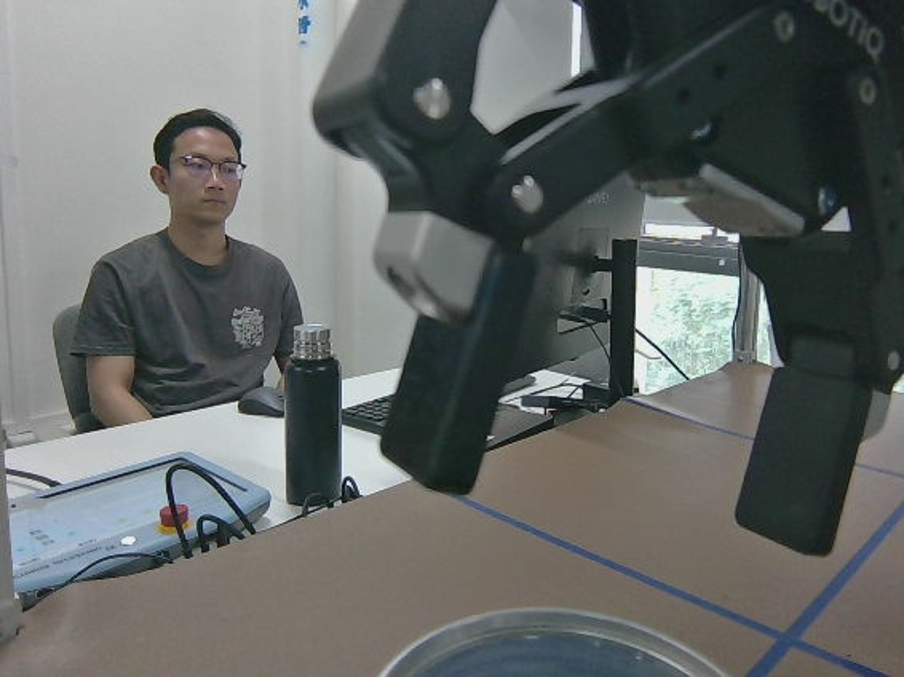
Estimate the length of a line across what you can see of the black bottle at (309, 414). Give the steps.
Physical size ≈ 6.3 cm
Edge pixels: (286, 415), (337, 414)
Apparent size = √((337 - 286)² + (415 - 414)²) = 51 px
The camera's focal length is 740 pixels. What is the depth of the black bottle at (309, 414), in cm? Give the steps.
Distance from the camera = focal length · physical size / apparent size = 740 · 6.3 / 51 = 91.4 cm
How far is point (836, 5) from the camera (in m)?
0.132
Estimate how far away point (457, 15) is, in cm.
10.5
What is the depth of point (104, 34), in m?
2.222
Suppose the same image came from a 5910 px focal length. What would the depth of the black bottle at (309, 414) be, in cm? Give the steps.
Distance from the camera = focal length · physical size / apparent size = 5910 · 6.3 / 51 = 730.1 cm
